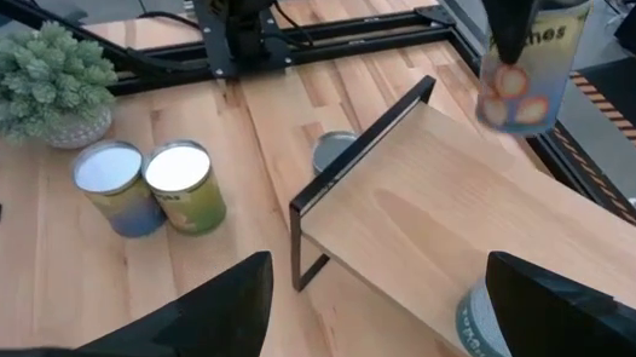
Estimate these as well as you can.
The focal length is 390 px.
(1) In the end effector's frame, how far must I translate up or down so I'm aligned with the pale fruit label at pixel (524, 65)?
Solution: 4.6 centimeters up.
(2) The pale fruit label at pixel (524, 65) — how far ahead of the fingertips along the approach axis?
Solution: Around 20.4 centimeters.
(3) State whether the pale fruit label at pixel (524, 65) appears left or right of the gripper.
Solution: Right.
